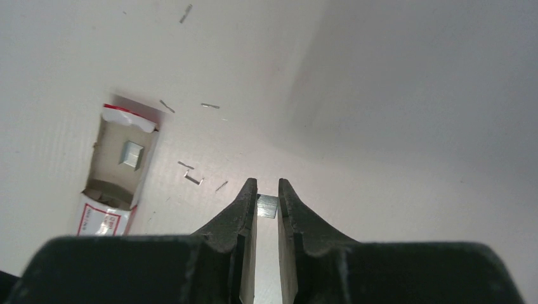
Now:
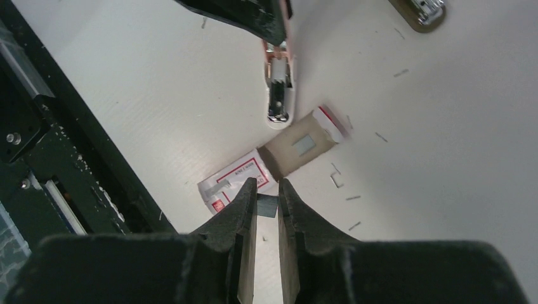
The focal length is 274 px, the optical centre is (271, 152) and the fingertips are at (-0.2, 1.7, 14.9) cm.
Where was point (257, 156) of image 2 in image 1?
[88, 200]
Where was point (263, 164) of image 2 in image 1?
[100, 203]
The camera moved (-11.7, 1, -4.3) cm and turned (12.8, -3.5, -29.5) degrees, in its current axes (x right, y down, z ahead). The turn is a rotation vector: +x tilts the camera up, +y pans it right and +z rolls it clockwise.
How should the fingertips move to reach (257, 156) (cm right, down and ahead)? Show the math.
Same point in image 1: (88, 200)
Lens distortion: small
Corrected for the turn = (88, 200) rotated by (-12.8, 3.5, 29.5) degrees = (92, 167)
Shift in x = 92 - 257 = -165 px
Pixels from centre = 92 - 271 = -179 px
Depth = (focal length · move right - pixels from centre · move ahead) / shift = (274 · (-11.7) - (-179) · (-4.3)) / (-165) = (-3205.8 - 769.7) / (-165) = -3975.5 / (-165) = 24.1 cm
Right of the camera = (x - centre x) · depth / focal length = (257 - 271) · 24.1 / 274 = -1.2 cm
Down from the camera = (y - centre y) · depth / focal length = (156 - 152) · 24.1 / 274 = 0.4 cm
Offset = (right, down, depth) - fingertips = (-1.2, 0.4, 24.1) - (-0.2, 1.7, 14.9) = (-1.0, -1.3, 9.2) cm
Would closing now pinch that exact spot? no
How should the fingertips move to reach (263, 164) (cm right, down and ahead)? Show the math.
Same point in image 1: (100, 203)
Lens distortion: small
Corrected for the turn = (100, 203) rotated by (-12.8, 3.5, 29.5) degrees = (99, 175)
Shift in x = 99 - 263 = -164 px
Pixels from centre = 99 - 271 = -172 px
Depth = (focal length · move right - pixels from centre · move ahead) / shift = (274 · (-11.7) - (-172) · (-4.3)) / (-164) = (-3205.8 - 739.6) / (-164) = -3945.4 / (-164) = 24.1 cm
Right of the camera = (x - centre x) · depth / focal length = (263 - 271) · 24.1 / 274 = -0.7 cm
Down from the camera = (y - centre y) · depth / focal length = (164 - 152) · 24.1 / 274 = 1.1 cm
Offset = (right, down, depth) - fingertips = (-0.7, 1.1, 24.1) - (-0.2, 1.7, 14.9) = (-0.5, -0.6, 9.2) cm
Would closing now pinch that exact spot? no
